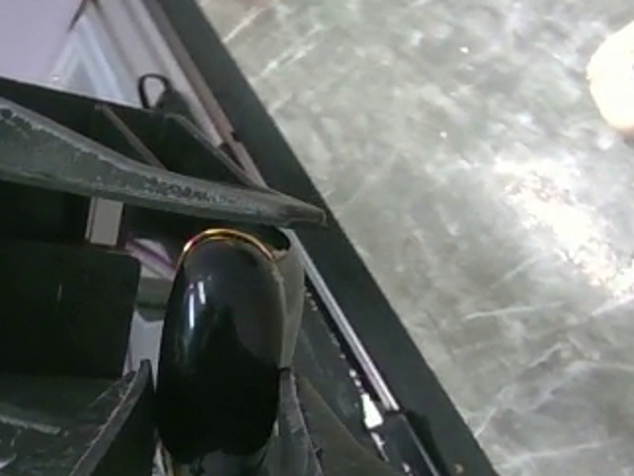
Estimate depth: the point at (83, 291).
22.1 cm
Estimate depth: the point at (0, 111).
17.1 cm
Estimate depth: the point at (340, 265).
46.2 cm
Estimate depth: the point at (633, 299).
33.7 cm
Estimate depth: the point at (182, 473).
14.6 cm
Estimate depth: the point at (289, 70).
51.7 cm
